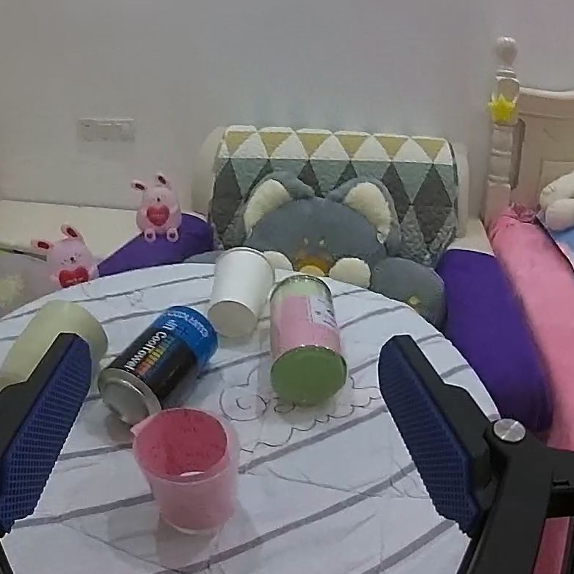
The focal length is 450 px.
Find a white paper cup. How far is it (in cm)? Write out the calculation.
Pixel: (239, 291)
Opposite edges: (233, 341), (248, 249)
Apparent size = √((248 − 233)² + (341 − 249)²) = 93 px
Real size ≈ 10.6 cm
Distance = focal length × real size ÷ apparent size = 450 × 10.6 ÷ 93 = 51.3 cm
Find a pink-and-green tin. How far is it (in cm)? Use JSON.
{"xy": [305, 339], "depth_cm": 36.0}
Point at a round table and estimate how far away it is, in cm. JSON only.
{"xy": [315, 551], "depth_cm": 22.8}
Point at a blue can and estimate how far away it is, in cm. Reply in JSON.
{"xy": [160, 361], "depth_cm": 35.3}
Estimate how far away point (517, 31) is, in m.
0.990
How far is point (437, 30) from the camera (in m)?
1.075
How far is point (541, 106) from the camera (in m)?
1.006
